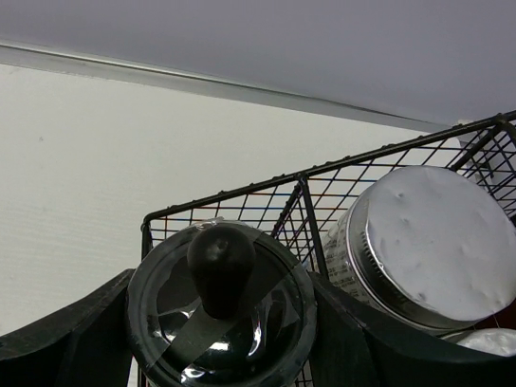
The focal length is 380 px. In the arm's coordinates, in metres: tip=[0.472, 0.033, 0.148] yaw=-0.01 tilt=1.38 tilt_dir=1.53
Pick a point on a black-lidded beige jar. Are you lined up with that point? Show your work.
Black-lidded beige jar: pixel (220, 318)
Spot straight below the gripper: (195, 352)
Error right in the picture ≈ -0.004 m
Error up in the picture ≈ -0.024 m, after correcting for the viewing angle (in raw pixels, the point is above the landing spot)
Picture right, in the arm's axes = (cos(yaw), sin(yaw)) = (cos(-0.01), sin(-0.01)) = (1.000, -0.010)
Picture up, in the arm's axes = (-sin(yaw), cos(yaw)) = (0.010, 1.000)
Move = error right × picture right + error up × picture up = -0.004 × (1.000, -0.010) + (-0.024) × (0.010, 1.000) = (-0.004, -0.024) m
New position = tip + move = (0.472, 0.033) + (-0.004, -0.024) = (0.468, 0.009) m
Length of the move = √((-0.004)² + (-0.024)²) = 0.024 m
Lined up (within 0.02 m)? 0.024 ≥ 0.02, so no
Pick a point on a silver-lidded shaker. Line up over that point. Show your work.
Silver-lidded shaker: pixel (432, 248)
Spot straight below the gripper: (195, 352)
Error right in the picture ≈ 0.064 m
Error up in the picture ≈ -0.002 m
Picture right, in the arm's axes = (cos(yaw), sin(yaw)) = (cos(-0.01), sin(-0.01)) = (1.000, -0.010)
Picture up, in the arm's axes = (-sin(yaw), cos(yaw)) = (0.010, 1.000)
Move = error right × picture right + error up × picture up = 0.064 × (1.000, -0.010) + (-0.002) × (0.010, 1.000) = (0.064, -0.003) m
New position = tip + move = (0.472, 0.033) + (0.064, -0.003) = (0.536, 0.030) m
Length of the move = √(0.064² + (-0.003)²) = 0.064 m
Lined up before moving (within 0.02 m)? 0.064 ≥ 0.02, so no
